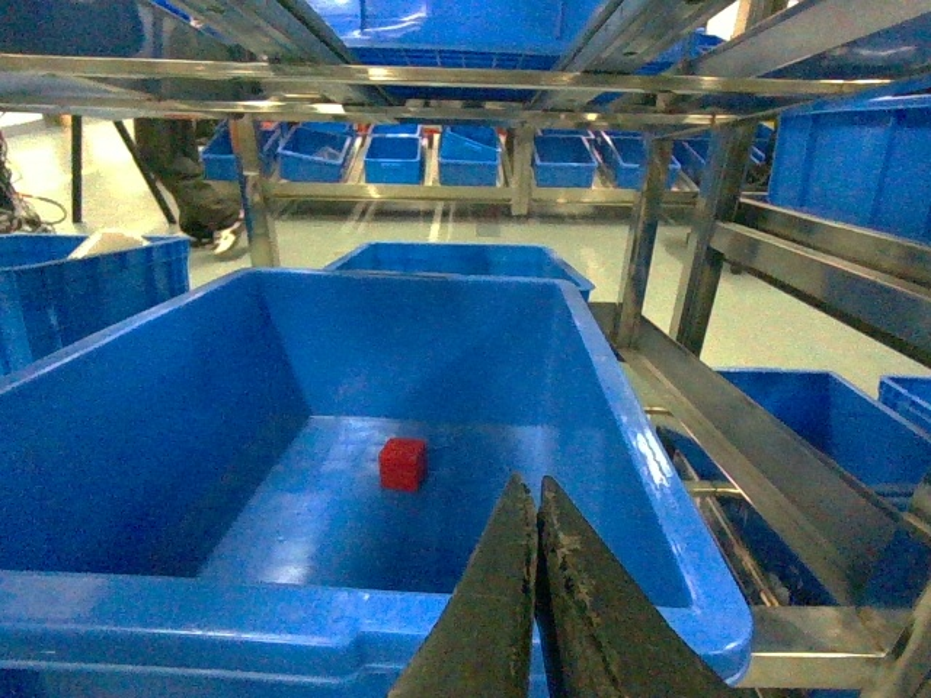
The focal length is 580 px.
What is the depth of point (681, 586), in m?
0.189
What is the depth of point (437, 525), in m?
0.490
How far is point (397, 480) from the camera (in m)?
0.531
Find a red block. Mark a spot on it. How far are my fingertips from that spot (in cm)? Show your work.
Where the fingertips would meet: at (528, 491), depth ≈ 10.1 cm
Red block: at (402, 458), depth ≈ 52.1 cm
Forward = object depth - fingertip depth = 52.1 - 10.1 = 42.0 cm
Right of the fingertips ≈ -7.6 cm
Down from the fingertips ≈ 6.6 cm
Straight-line distance = √(forward² + right² + down²) = √(42.0² + (-7.6)² + 6.6²) = 43.2 cm
